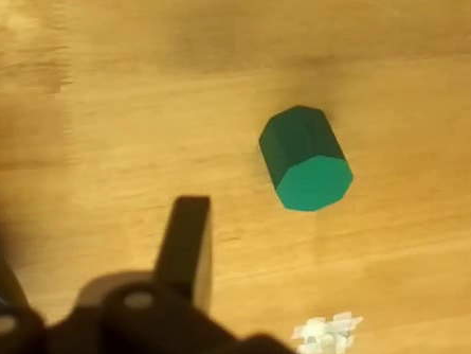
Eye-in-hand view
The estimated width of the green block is 3.6 cm.
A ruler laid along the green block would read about 5.2 cm.
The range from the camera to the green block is 36.8 cm.
